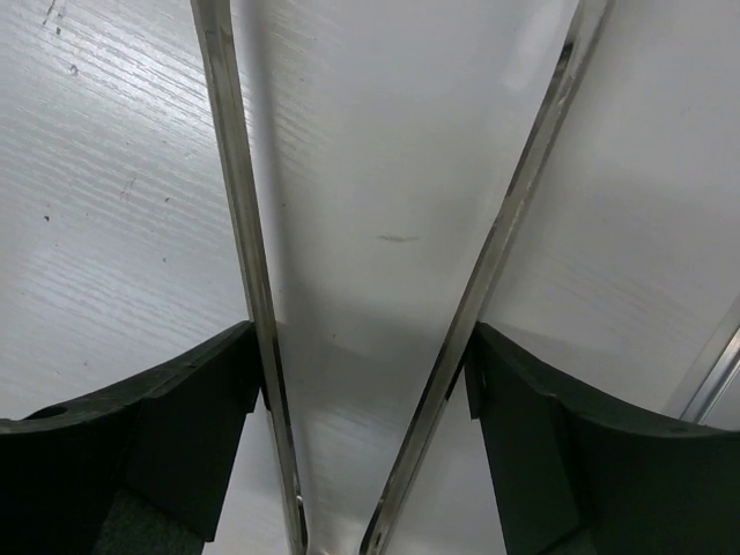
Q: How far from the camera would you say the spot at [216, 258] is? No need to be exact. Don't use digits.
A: one hundred forty-six millimetres
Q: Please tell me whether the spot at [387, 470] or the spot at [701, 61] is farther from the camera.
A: the spot at [387, 470]
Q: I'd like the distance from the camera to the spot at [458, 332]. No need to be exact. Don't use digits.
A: one hundred fifty-two millimetres
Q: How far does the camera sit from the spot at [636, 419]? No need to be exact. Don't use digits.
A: seventy-two millimetres
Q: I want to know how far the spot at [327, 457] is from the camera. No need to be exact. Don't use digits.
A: one hundred sixty-two millimetres
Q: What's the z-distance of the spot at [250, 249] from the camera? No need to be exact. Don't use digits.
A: one hundred forty-four millimetres
